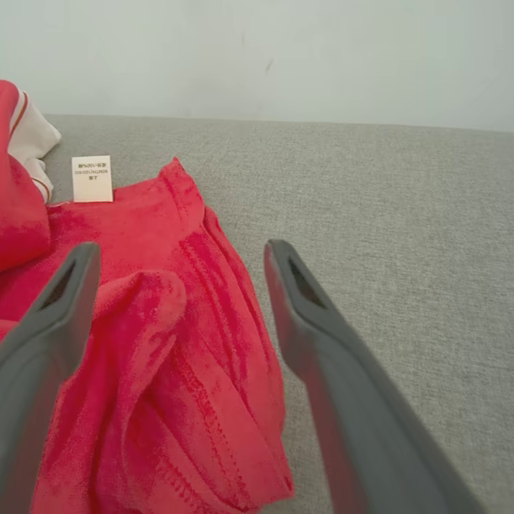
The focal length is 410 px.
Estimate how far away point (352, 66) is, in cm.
51.1
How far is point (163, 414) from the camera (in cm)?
14.9
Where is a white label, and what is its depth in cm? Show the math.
Position in the image: (92, 182)
Opposite edges: (91, 157), (93, 201)
Size in pixels = sqrt((93 - 91)^2 + (201 - 157)^2) = 44 px
Actual size: about 3.1 cm
Distance from the camera = focal length * actual size / size in pixels = 410 * 3.1 / 44 = 28.9 cm
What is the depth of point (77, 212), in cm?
27.3
